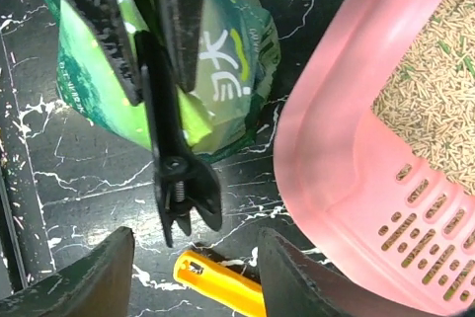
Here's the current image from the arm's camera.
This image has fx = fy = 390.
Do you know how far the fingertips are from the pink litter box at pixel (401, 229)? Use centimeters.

11.6 cm

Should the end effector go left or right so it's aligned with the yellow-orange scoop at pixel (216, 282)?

Right

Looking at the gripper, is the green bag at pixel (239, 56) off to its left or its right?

Right

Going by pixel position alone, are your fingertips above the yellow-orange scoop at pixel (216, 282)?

Yes

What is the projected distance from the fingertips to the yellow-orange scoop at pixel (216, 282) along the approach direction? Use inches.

1.9 in

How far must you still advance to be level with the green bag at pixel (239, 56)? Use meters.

0.074 m

